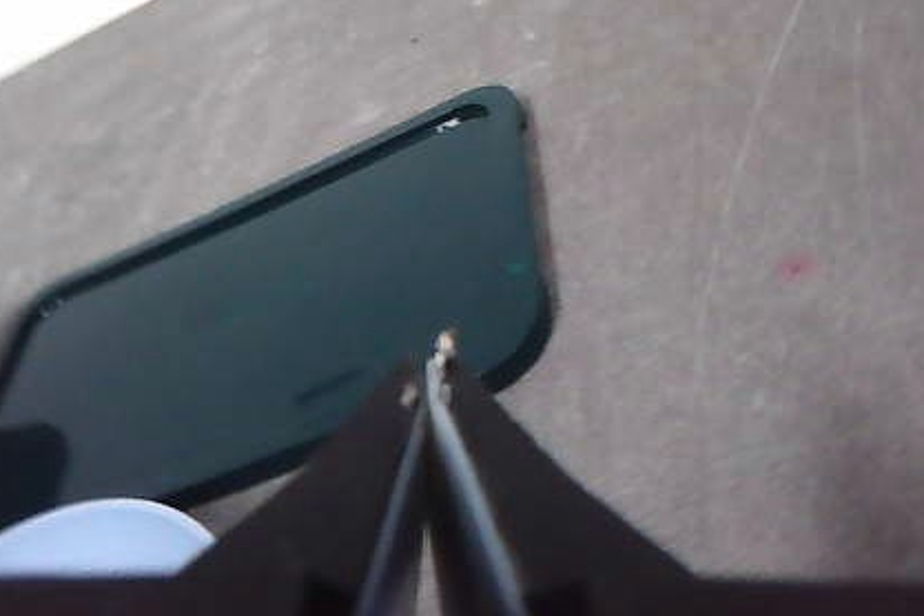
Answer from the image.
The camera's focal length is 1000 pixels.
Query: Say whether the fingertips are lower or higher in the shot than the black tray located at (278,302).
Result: lower
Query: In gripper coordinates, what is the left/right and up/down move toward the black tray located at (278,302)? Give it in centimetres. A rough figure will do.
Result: left 6 cm / down 11 cm
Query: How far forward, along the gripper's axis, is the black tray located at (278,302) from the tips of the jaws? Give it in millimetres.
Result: about 237 mm
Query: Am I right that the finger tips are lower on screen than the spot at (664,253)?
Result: yes
